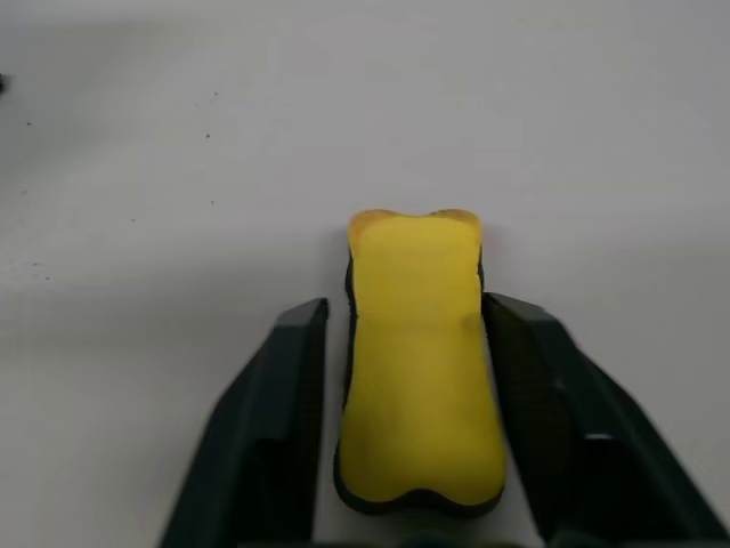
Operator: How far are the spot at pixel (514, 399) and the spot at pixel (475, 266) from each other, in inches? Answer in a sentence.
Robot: Going straight from the spot at pixel (514, 399) to the spot at pixel (475, 266) covers 1.4 inches.
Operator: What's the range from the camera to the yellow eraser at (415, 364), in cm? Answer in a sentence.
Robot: Along the camera's viewing axis, the yellow eraser at (415, 364) is 9.1 centimetres out.
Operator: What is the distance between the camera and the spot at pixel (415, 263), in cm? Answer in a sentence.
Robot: In this image, the depth of the spot at pixel (415, 263) is roughly 10.6 centimetres.
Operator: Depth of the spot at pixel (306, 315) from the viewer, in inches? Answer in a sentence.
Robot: Looking through the camera, the spot at pixel (306, 315) is about 3.6 inches away.
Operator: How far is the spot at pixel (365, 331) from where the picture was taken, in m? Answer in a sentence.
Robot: In camera coordinates, the spot at pixel (365, 331) has a depth of 0.098 metres.
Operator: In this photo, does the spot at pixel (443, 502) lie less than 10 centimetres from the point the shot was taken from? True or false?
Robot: True.
